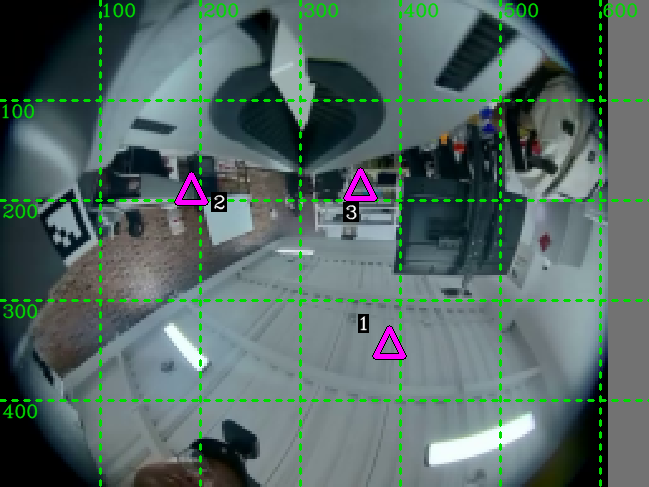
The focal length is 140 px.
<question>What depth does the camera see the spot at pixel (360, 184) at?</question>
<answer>The camera is 4.10 m from the spot at pixel (360, 184).</answer>
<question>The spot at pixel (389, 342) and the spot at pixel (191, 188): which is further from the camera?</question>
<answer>The spot at pixel (389, 342) is deeper.</answer>
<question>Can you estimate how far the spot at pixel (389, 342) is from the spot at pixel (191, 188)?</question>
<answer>roughly 2.44 m</answer>
